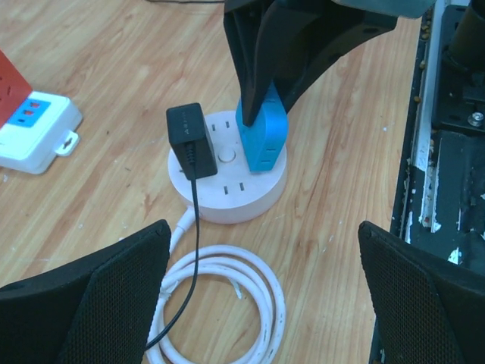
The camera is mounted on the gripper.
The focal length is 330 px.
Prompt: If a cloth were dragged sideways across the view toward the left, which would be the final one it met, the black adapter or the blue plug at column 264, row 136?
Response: The black adapter.

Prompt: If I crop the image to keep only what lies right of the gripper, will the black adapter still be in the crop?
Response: No.

